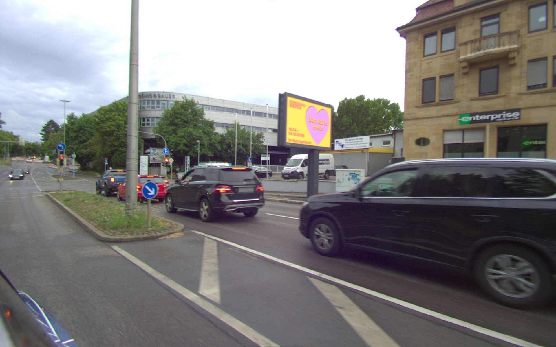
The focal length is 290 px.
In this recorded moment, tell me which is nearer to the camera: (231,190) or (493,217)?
(493,217)

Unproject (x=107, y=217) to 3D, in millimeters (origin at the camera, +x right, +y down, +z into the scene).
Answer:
(-4861, 1285, 8453)

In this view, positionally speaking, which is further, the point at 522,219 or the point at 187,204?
the point at 187,204

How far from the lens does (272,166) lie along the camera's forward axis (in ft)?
244

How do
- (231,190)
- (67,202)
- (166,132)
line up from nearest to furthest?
(231,190)
(67,202)
(166,132)

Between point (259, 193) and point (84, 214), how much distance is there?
5.80m

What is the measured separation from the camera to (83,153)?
229 ft

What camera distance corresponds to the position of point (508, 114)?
1647 centimetres

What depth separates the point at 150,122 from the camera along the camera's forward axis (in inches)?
2390

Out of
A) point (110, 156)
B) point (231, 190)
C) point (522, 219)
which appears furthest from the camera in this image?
point (110, 156)

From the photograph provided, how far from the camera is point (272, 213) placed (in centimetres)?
1016

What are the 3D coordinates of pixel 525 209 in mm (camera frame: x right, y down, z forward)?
(2660, 381, 3049)

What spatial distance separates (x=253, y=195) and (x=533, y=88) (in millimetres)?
17812

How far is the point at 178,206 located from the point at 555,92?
20318mm

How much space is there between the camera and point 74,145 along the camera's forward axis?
72201 mm

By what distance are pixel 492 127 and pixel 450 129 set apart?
228 cm

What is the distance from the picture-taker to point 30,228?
8108 millimetres

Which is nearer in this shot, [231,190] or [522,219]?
[522,219]

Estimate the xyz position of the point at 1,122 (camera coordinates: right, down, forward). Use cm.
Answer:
(-5020, -907, 5335)

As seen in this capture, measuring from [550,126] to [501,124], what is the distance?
4.32 m

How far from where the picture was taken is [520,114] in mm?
16338

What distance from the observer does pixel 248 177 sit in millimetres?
9073

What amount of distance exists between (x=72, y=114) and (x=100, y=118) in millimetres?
25831
